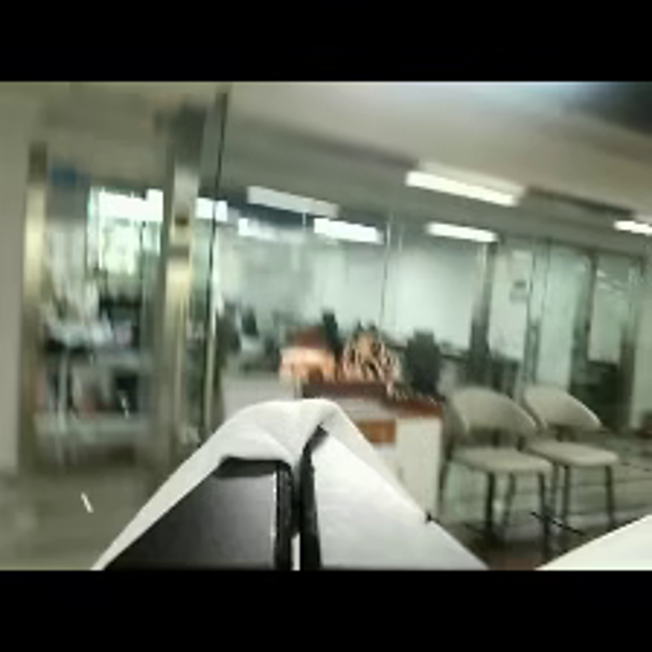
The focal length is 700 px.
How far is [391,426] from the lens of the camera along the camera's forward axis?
1.82m

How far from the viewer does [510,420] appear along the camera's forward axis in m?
2.33

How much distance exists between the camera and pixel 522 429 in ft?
7.69

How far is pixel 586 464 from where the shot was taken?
2308 millimetres

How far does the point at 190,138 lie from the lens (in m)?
2.40
